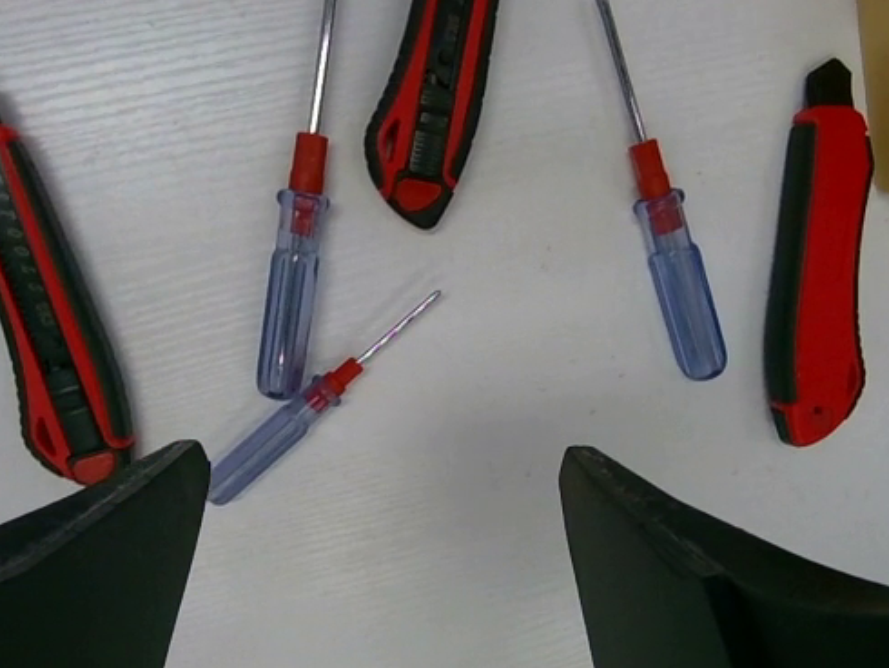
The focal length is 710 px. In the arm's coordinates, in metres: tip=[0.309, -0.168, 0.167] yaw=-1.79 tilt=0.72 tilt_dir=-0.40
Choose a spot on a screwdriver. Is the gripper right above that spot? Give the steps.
Screwdriver: pixel (675, 258)
Where the gripper would land: (342, 360)
Offset right in the image ≈ 0.134 m
Offset up in the image ≈ 0.040 m
Image right, in the arm's axes = (cos(yaw), sin(yaw)) = (cos(-1.79), sin(-1.79)) = (-0.217, -0.976)
Image up, in the arm's axes = (-sin(yaw), cos(yaw)) = (0.976, -0.217)
Move = offset right * image right + offset up * image up = 0.134 * (-0.217, -0.976) + 0.040 * (0.976, -0.217) = (0.010, -0.139) m
Goal = tip + move = (0.309, -0.168) + (0.010, -0.139) = (0.319, -0.307) m
Length of the move = sqrt(0.010^2 + (-0.139)^2) = 0.139 m
Lined up (within 0.02 m)? 0.139 >= 0.02, so no
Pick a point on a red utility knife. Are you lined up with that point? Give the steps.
Red utility knife: pixel (817, 374)
Where the gripper would land: (342, 360)
Offset right in the image ≈ 0.201 m
Offset up in the image ≈ -0.009 m
Image right, in the arm's axes = (cos(yaw), sin(yaw)) = (cos(-1.79), sin(-1.79)) = (-0.217, -0.976)
Image up, in the arm's axes = (-sin(yaw), cos(yaw)) = (0.976, -0.217)
Move = offset right * image right + offset up * image up = 0.201 * (-0.217, -0.976) + (-0.009) * (0.976, -0.217) = (-0.052, -0.194) m
Goal = tip + move = (0.309, -0.168) + (-0.052, -0.194) = (0.257, -0.362) m
Length of the move = sqrt((-0.052)^2 + (-0.194)^2) = 0.201 m
Lined up (within 0.02 m)? 0.201 >= 0.02, so no
